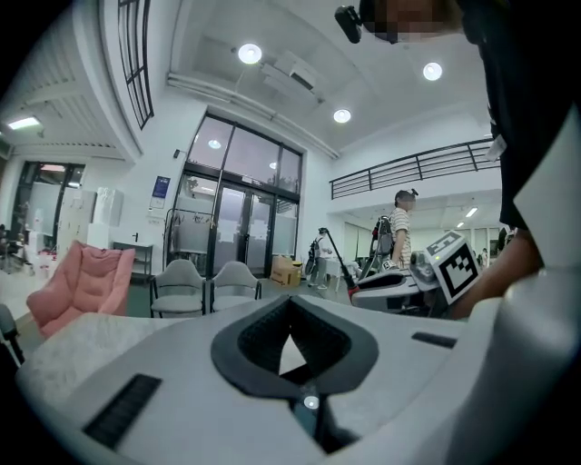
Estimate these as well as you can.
Does the point at (227, 246) sit beyond the 5.4 m mark from the camera?
(A) No (B) Yes
A
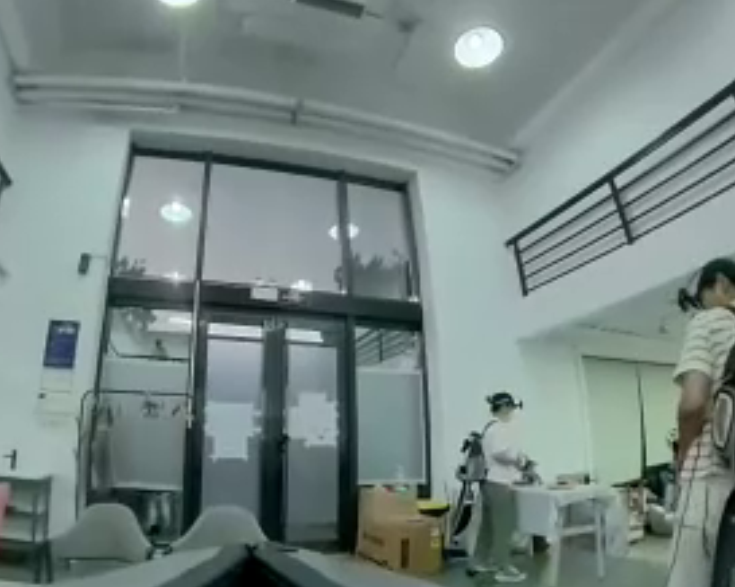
Does the point at (569, 300) sit beyond the 2 m mark from the camera?
(A) No (B) Yes
B
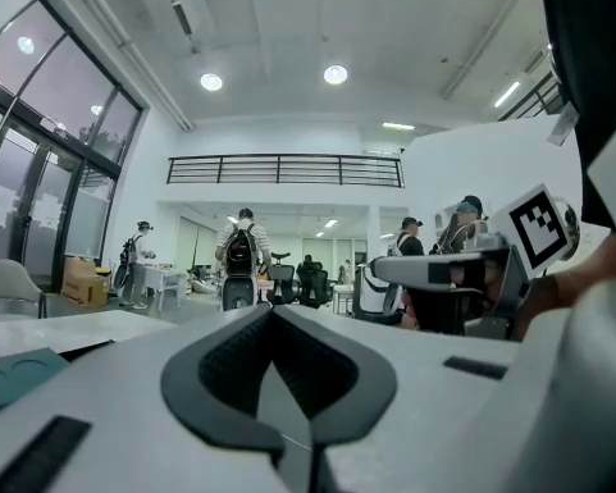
Does the point at (250, 164) sit beyond the 2 m mark from the camera?
(A) Yes (B) No
A
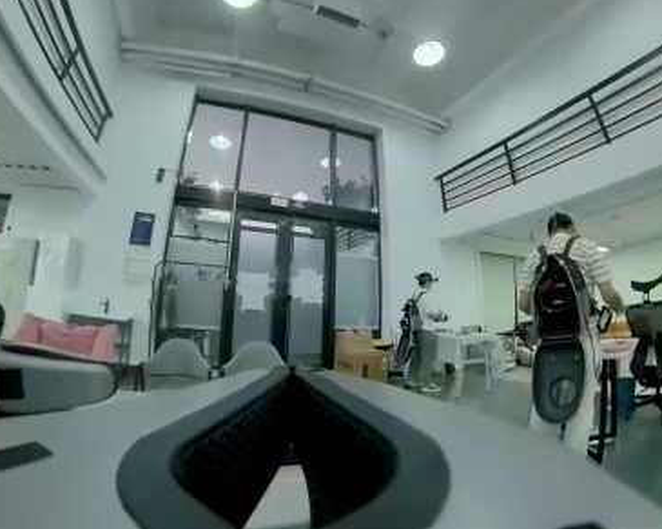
Does the point at (93, 290) sit beyond the 2 m mark from the camera?
(A) Yes (B) No
A
